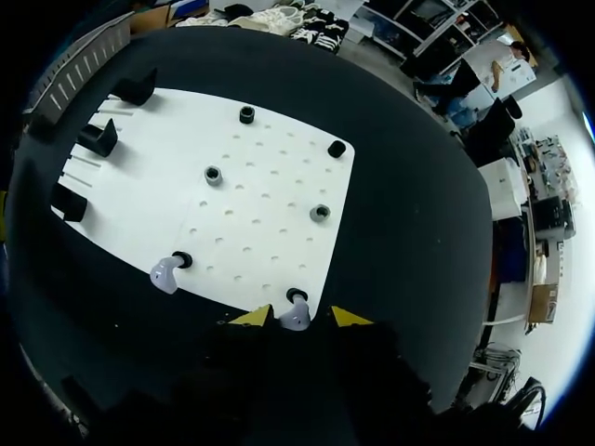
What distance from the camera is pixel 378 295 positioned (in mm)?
162

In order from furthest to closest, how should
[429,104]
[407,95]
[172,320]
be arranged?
[429,104], [407,95], [172,320]

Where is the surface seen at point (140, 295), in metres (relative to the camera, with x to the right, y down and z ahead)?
(-0.123, 0.047, 0.107)

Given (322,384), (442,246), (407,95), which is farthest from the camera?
(407,95)

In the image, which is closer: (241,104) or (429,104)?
(241,104)

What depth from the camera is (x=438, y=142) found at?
236mm

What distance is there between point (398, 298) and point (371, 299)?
1.36 inches

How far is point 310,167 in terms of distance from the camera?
0.491 feet

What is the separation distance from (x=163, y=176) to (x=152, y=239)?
48mm

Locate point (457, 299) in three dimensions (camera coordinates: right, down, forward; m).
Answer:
(0.222, 0.094, 0.202)

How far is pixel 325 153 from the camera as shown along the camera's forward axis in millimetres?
156

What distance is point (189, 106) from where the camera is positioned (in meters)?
0.126

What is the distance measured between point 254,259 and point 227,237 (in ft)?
0.078

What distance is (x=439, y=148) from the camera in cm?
23.4

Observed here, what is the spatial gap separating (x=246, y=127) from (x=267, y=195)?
0.062 m

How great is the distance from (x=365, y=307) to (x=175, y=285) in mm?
147

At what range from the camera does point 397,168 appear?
19.1 centimetres

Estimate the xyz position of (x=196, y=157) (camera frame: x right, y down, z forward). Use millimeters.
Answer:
(-79, -57, 125)

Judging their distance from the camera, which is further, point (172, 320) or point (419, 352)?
point (419, 352)

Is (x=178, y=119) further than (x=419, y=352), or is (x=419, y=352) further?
(x=419, y=352)

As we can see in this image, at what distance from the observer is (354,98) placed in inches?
7.56

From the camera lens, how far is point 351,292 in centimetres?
15.4

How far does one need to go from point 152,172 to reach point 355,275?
185 millimetres
